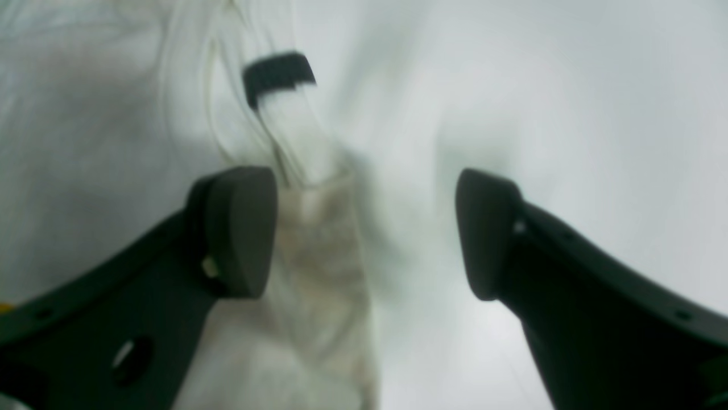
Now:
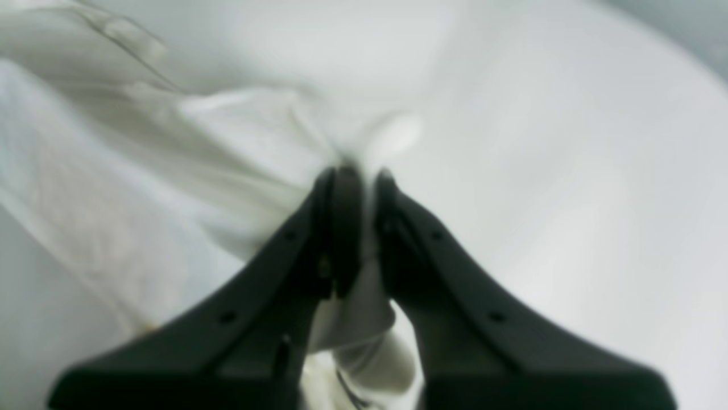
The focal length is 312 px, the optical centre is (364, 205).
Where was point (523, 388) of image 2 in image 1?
on the gripper
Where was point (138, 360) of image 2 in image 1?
on the gripper
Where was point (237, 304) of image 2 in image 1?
on the gripper
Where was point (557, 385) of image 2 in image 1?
on the gripper
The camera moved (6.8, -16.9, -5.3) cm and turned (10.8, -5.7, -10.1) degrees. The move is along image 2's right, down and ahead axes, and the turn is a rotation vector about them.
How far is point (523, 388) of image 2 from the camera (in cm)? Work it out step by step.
Match in image 1: it moves with the camera, so can't triangulate
Depth by eye ≈ 3.8 cm
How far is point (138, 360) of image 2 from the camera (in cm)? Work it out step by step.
Match in image 1: it moves with the camera, so can't triangulate
Depth by eye ≈ 4.8 cm
